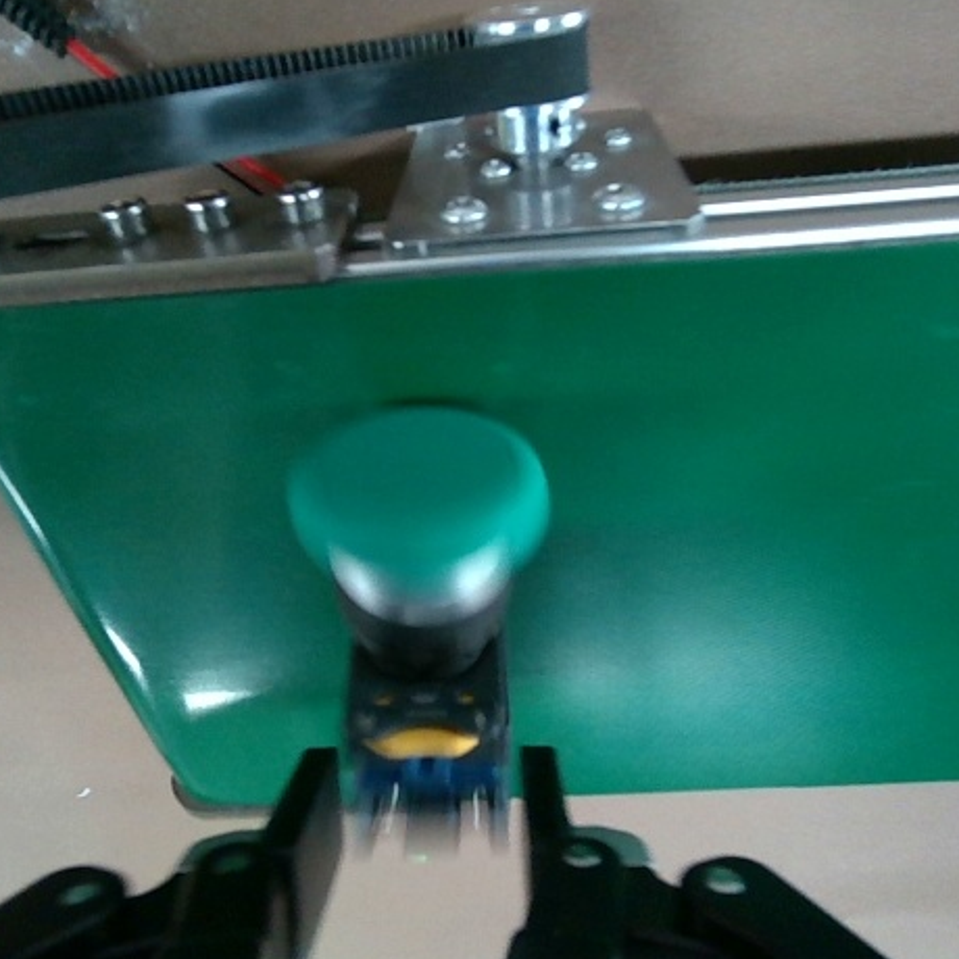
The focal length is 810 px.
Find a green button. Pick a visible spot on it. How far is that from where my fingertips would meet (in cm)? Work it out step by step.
Where the fingertips would meet: pixel (429, 794), depth ≈ 16.4 cm
Green button: pixel (411, 490), depth ≈ 13.0 cm
Ahead = object depth − fingertip depth = 13.0 − 16.4 = -3.4 cm
Right of the fingertips ≈ -0.1 cm
Down from the fingertips ≈ -6.2 cm
Total distance = √(ahead² + right² + down²) = √((-3.4)² + (-0.1)² + (-6.2)²) = 7.1 cm
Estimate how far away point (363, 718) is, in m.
0.132
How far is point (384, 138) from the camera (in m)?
0.174
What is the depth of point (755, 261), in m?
0.120
